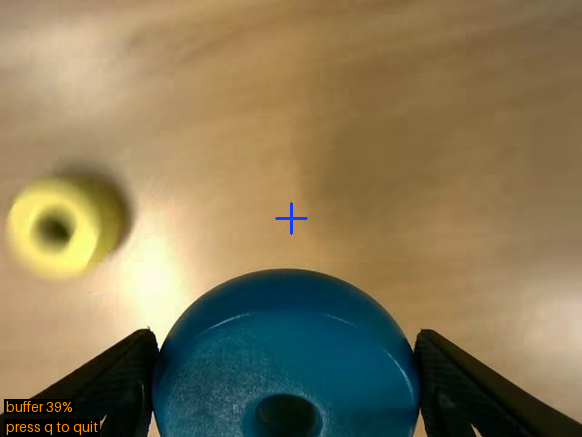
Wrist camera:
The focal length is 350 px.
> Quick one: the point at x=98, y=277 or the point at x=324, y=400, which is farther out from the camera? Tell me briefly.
It would be the point at x=98, y=277.
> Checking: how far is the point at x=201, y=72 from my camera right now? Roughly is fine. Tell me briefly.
Close to 168 mm.
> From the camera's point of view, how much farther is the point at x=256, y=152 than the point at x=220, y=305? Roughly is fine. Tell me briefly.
The point at x=256, y=152 is farther by 98 mm.
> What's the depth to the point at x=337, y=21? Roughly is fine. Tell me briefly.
The camera is 162 mm from the point at x=337, y=21.
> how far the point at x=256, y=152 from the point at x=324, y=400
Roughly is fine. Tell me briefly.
My estimate is 124 mm.
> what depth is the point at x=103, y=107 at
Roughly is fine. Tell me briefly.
172 mm from the camera.
